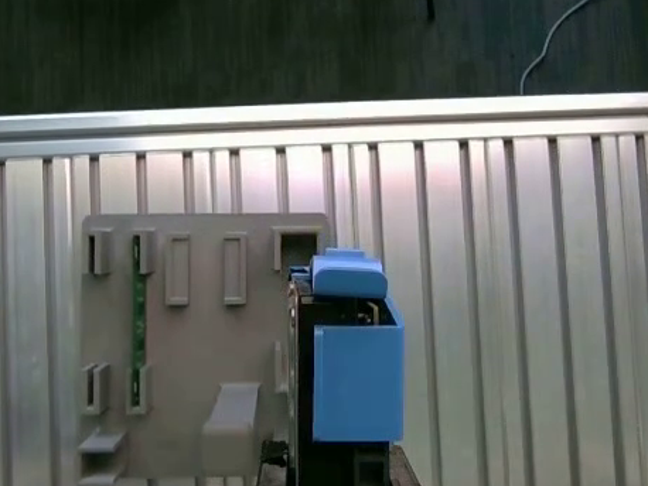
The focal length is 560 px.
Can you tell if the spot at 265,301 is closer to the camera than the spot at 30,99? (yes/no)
Yes.
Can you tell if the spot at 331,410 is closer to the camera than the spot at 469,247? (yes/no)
Yes.
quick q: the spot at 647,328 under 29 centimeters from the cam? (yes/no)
No.
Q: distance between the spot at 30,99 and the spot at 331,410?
Approx. 135.9 centimeters.
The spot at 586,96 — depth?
Approx. 49.3 centimeters.
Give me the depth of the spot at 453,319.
Approx. 48.2 centimeters.
